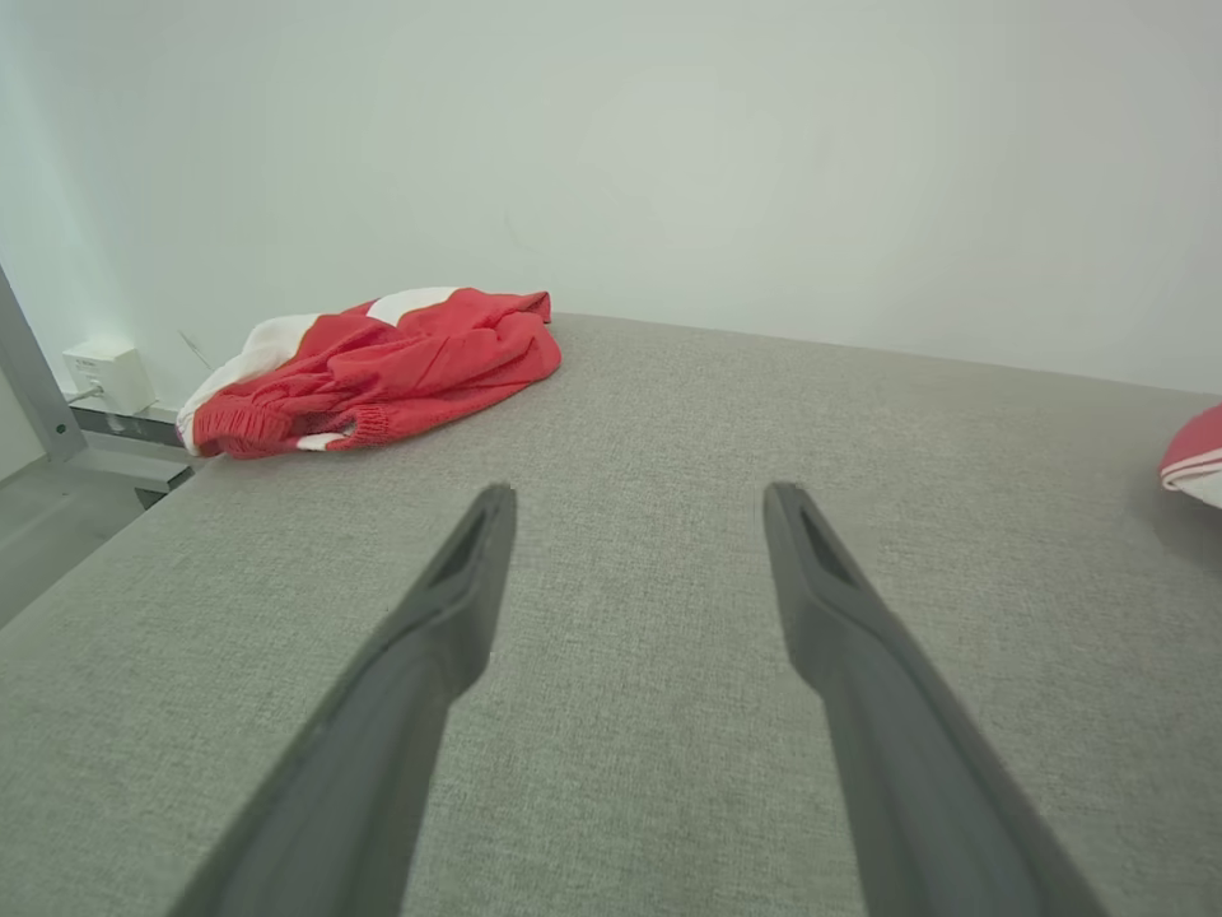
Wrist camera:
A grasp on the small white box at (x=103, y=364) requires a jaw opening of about 3.4 inches.
